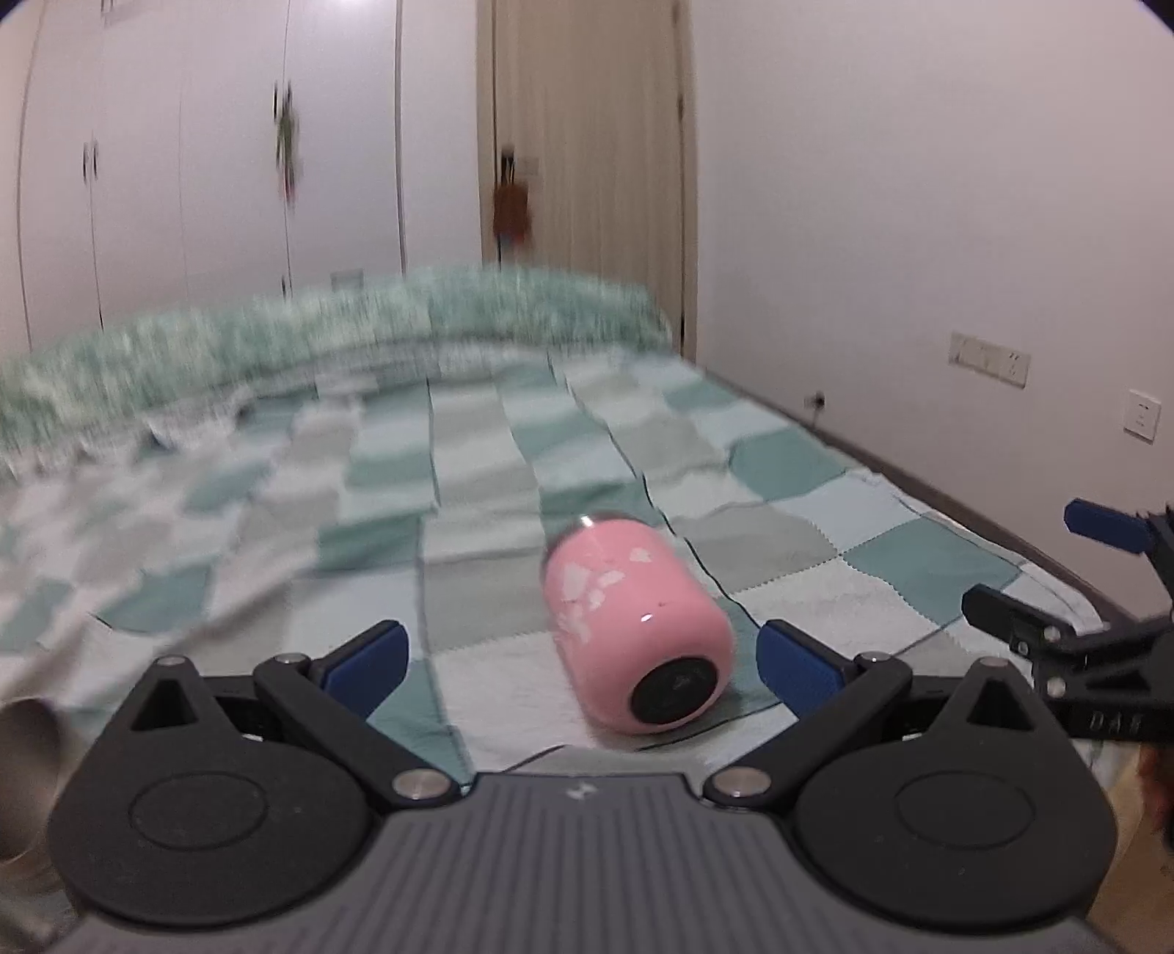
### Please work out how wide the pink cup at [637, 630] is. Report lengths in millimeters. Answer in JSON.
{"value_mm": 81}

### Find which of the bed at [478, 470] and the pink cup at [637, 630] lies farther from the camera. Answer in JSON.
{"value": "bed"}

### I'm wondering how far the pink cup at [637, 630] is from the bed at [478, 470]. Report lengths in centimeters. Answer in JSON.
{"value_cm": 36.9}

